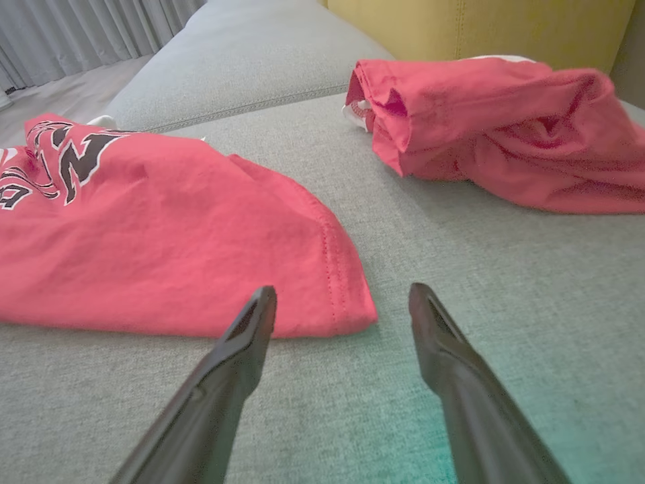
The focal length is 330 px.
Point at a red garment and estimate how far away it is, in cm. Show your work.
Pixel: (511, 127)
Edges: (507, 199), (531, 60)
Size in pixels = √((531 - 507)² + (199 - 60)²) = 141 px
Real size ≈ 6.4 cm
Depth = focal length × real size / size in pixels = 330 × 6.4 / 141 = 15.0 cm
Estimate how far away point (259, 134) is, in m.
0.28
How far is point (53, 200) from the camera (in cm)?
21.4
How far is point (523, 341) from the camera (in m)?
0.13
